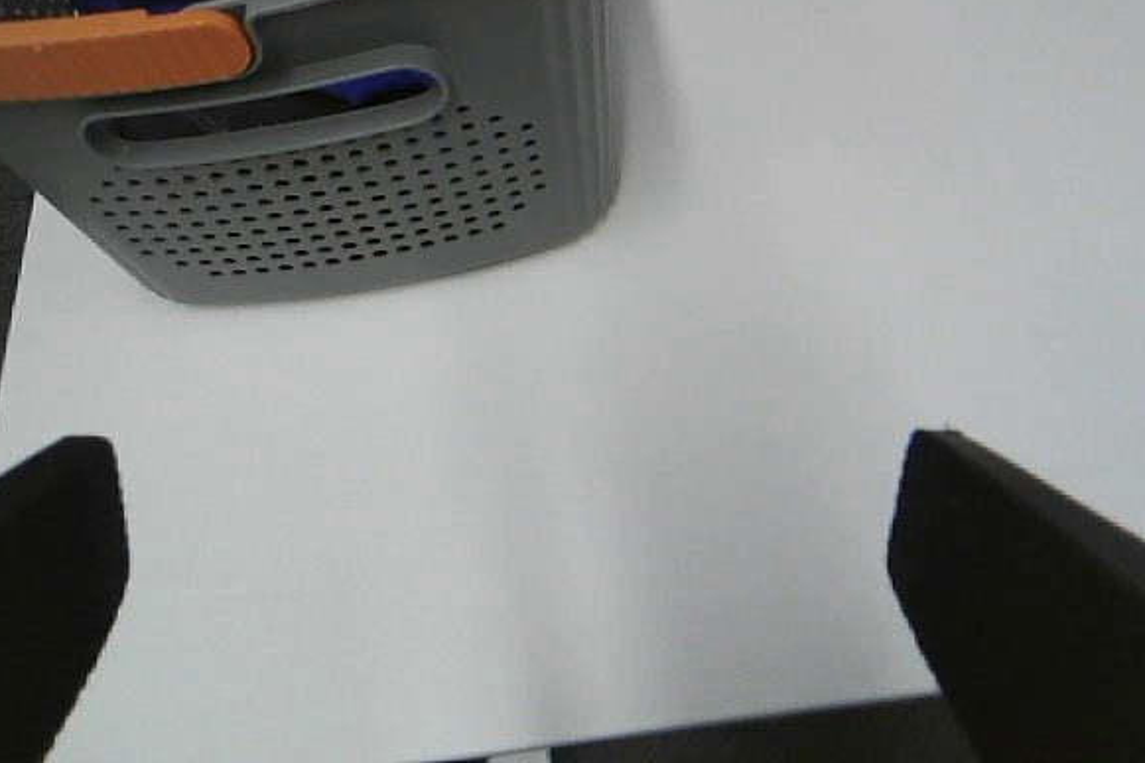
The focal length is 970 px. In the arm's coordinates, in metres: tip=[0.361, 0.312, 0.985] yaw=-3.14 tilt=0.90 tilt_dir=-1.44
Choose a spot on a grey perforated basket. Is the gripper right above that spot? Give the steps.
Grey perforated basket: at (377, 202)
Spot straight below the gripper: (606, 709)
Error right in the picture ≈ -0.077 m
Error up in the picture ≈ 0.168 m
Picture right, in the arm's axes = (cos(yaw), sin(yaw)) = (cos(-3.14), sin(-3.14)) = (-1.000, -0.002)
Picture up, in the arm's axes = (-sin(yaw), cos(yaw)) = (0.002, -1.000)
Move = error right × picture right + error up × picture up = -0.077 × (-1.000, -0.002) + 0.168 × (0.002, -1.000) = (0.077, -0.168) m
Goal = tip + move = (0.361, 0.312) + (0.077, -0.168) = (0.438, 0.144) m
Distance to move = √(0.077² + (-0.168)²) = 0.185 m
Lined up (within 0.02 m)? 0.185 ≥ 0.02, so no
